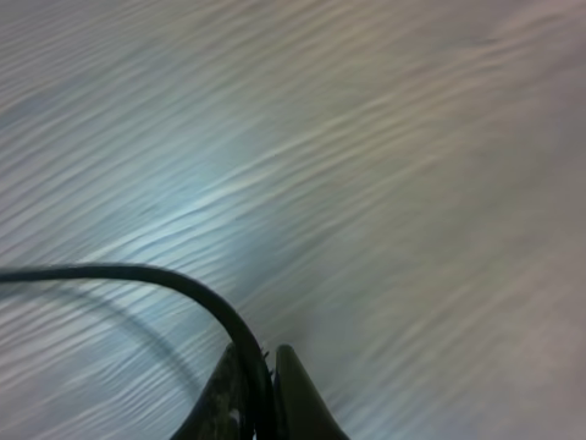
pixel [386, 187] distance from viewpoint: 0.311 meters
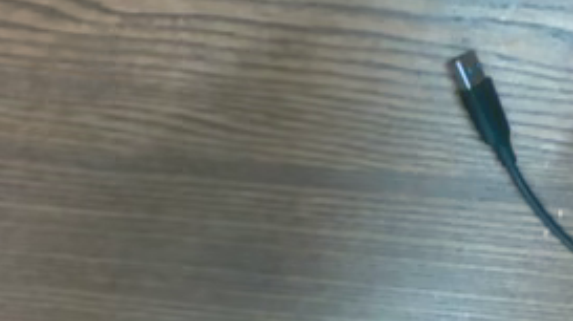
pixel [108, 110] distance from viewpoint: 0.302 meters
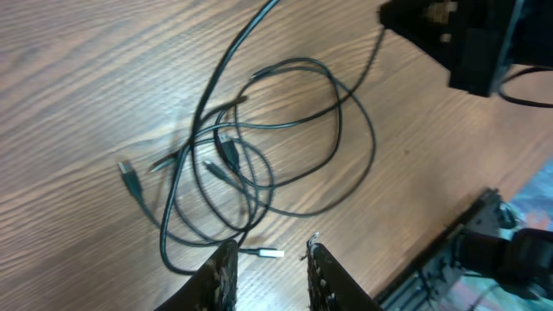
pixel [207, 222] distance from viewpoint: 0.337 meters
